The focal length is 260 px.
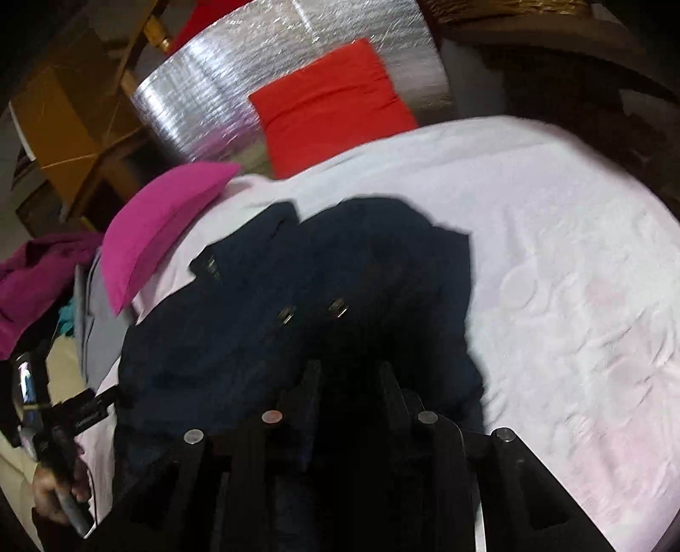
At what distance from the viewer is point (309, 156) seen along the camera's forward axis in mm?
562

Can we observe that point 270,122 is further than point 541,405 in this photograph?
Yes

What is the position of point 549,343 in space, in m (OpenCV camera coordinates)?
(0.150, 0.033, 0.144)

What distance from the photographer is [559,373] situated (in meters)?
0.128

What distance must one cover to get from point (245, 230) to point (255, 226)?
0.015 m

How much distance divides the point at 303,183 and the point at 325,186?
82 mm

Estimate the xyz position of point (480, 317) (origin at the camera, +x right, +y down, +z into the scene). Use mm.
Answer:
(107, 15, 182)

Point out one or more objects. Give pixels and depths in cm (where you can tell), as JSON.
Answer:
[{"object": "silver foil panel", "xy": [238, 85], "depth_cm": 57.5}, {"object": "jacket", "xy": [264, 297]}]

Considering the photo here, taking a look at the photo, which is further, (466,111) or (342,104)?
(466,111)

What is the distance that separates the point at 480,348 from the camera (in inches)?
6.58

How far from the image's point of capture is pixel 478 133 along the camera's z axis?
0.379 m

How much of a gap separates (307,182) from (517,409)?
1.639ft

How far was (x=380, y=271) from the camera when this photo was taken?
188mm

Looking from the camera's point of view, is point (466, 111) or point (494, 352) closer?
point (494, 352)

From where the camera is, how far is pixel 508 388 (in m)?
0.140

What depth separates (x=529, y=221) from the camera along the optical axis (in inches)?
8.39

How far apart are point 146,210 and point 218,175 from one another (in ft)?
0.572

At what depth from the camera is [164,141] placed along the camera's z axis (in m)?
0.667
